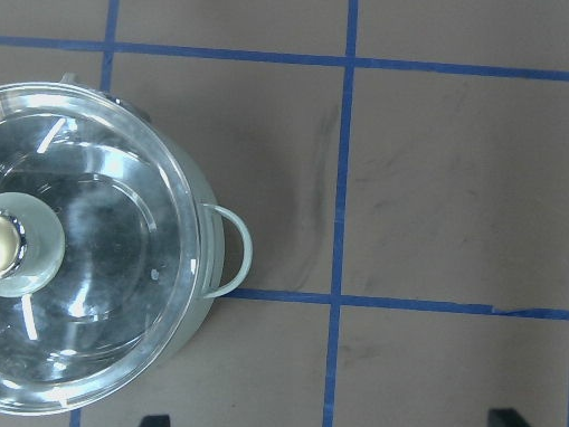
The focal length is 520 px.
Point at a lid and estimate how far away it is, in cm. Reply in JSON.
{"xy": [94, 311], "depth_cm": 39.3}
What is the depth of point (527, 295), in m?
0.507
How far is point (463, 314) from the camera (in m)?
0.505
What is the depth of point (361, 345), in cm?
50.2
